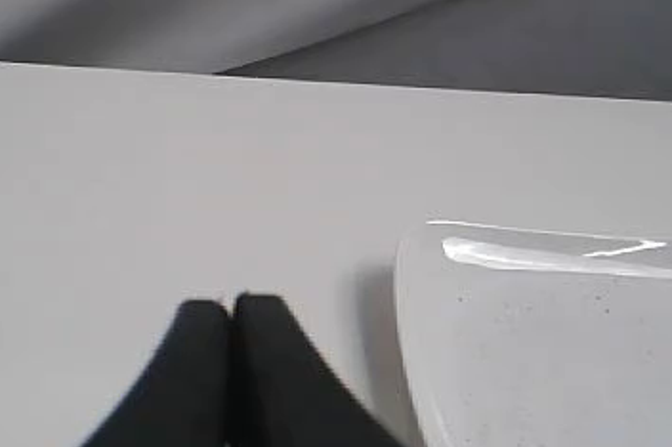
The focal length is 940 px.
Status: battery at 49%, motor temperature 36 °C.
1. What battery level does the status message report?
The battery level is 49%.
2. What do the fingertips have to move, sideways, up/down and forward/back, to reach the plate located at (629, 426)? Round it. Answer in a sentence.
To land the fingertips on the plate located at (629, 426), translate the gripper 16 cm right, 17 cm down and 22 cm forward.
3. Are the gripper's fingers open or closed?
Closed
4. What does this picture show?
A pale, glossy dish with small dark specks sits on a plain light surface, with dark gripper fingers in the foreground and grey material behind.
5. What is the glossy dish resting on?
A plain light-coloured surface
